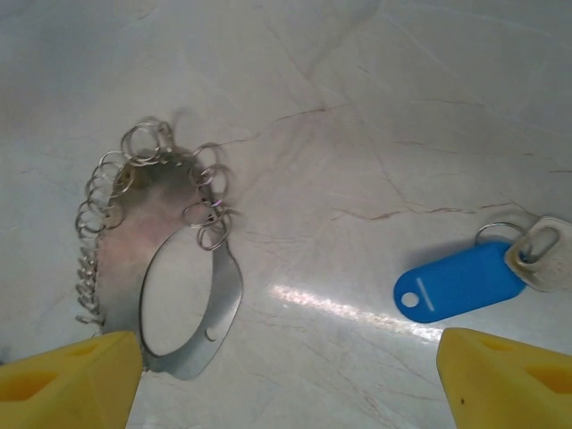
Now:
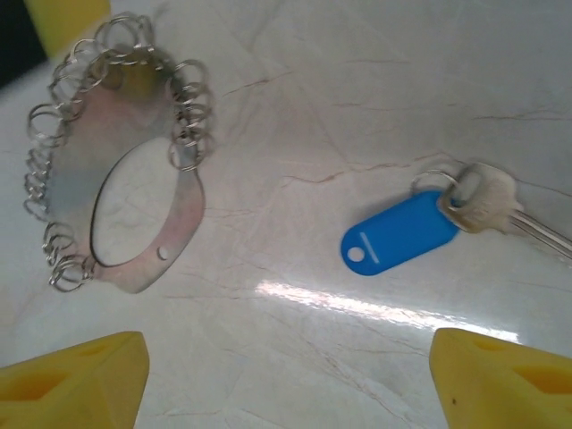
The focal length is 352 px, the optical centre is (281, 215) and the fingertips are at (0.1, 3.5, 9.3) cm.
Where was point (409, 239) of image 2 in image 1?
[471, 291]
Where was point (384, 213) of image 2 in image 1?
[445, 260]
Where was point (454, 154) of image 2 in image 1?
[527, 206]
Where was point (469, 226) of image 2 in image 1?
[539, 284]
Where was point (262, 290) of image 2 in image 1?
[301, 321]
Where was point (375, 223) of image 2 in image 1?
[434, 270]
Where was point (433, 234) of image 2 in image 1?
[497, 288]
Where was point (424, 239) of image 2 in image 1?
[488, 292]
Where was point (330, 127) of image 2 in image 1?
[389, 164]
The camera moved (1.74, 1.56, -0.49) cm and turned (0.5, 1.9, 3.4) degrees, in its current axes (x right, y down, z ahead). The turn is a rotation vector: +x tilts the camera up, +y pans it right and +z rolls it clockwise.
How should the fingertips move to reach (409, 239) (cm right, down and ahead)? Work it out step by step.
Match in image 1: (471, 291)
Lens distortion: small
Corrected for the turn = (471, 291) rotated by (-0.5, -1.9, -3.4) degrees = (461, 282)
Shift in x = 461 - 409 = 52 px
Pixels from centre = 461 - 281 = 180 px
Depth = (focal length × move right - pixels from centre × move ahead) / shift = (352 × 1.74 - 180 × (-0.49)) / 52 = (612.48 - (-88.2)) / 52 = 700.68 / 52 = 13.5 cm
Right of the camera = (x - centre x) × depth / focal length = (409 - 281) × 13.5 / 352 = 4.9 cm
Down from the camera = (y - centre y) × depth / focal length = (239 - 215) × 13.5 / 352 = 0.9 cm
Offset = (right, down, depth) - fingertips = (4.9, 0.9, 13.5) - (0.1, 3.5, 9.3) = (4.8, -2.6, 4.2) cm
If I closed now, would that point be between the fingertips? no
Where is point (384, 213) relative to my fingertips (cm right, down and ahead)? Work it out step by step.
Match in image 1: (445, 260)
Lens distortion: small
Corrected for the turn = (445, 260) rotated by (-0.5, -1.9, -3.4) degrees = (434, 253)
Shift in x = 434 - 384 = 50 px
Pixels from centre = 434 - 281 = 153 px
Depth = (focal length × move right - pixels from centre × move ahead) / shift = (352 × 1.74 - 153 × (-0.49)) / 50 = (612.48 - (-74.97)) / 50 = 687.45 / 50 = 13.7 cm
Right of the camera = (x - centre x) × depth / focal length = (384 - 281) × 13.7 / 352 = 4.0 cm
Down from the camera = (y - centre y) × depth / focal length = (213 - 215) × 13.7 / 352 = -0.1 cm
Offset = (right, down, depth) - fingertips = (4.0, -0.1, 13.7) - (0.1, 3.5, 9.3) = (3.9, -3.6, 4.4) cm
If I closed now, would that point be between the fingertips? no
